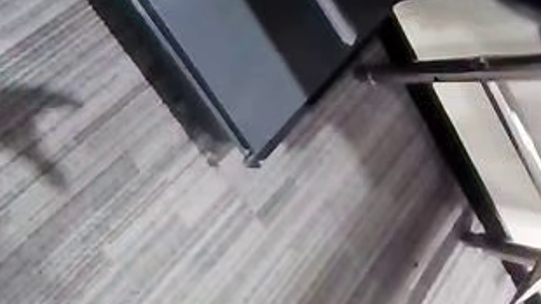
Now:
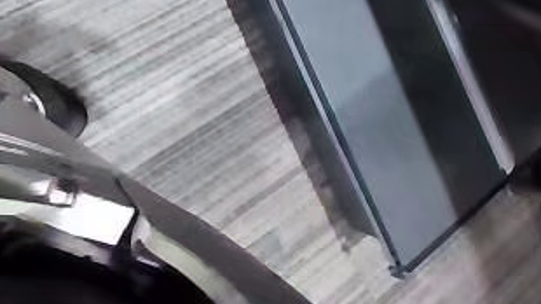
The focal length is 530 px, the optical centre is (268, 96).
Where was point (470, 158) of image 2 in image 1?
[311, 33]
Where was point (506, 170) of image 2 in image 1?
[350, 42]
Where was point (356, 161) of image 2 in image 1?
[182, 44]
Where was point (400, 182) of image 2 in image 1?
[237, 64]
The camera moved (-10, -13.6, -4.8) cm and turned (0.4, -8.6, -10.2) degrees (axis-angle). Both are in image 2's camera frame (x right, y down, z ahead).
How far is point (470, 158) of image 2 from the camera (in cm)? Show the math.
Same point in image 1: (311, 33)
Lens distortion: small
Without the rotation = (311, 33) rotated by (-0.4, 8.6, 10.2) degrees = (403, 51)
Parallax in y = 51 - 158 = -107 px
Pixels from centre = 51 - 96 = -45 px
Depth = (focal length * move down - pixels from centre * move ahead) / parallax = (530 * (-13.6) - (-45) * (-4.8)) / (-107) = (-7208 - 216) / (-107) = -7424 / (-107) = 69.4 cm
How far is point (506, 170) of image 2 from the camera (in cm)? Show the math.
Same point in image 1: (350, 42)
Lens distortion: small
Without the rotation = (350, 42) rotated by (-0.4, 8.6, 10.2) degrees = (442, 67)
Parallax in y = 67 - 170 = -103 px
Pixels from centre = 67 - 96 = -29 px
Depth = (focal length * move down - pixels from centre * move ahead) / parallax = (530 * (-13.6) - (-29) * (-4.8)) / (-103) = (-7208 - 139.2) / (-103) = -7347.2 / (-103) = 71.3 cm
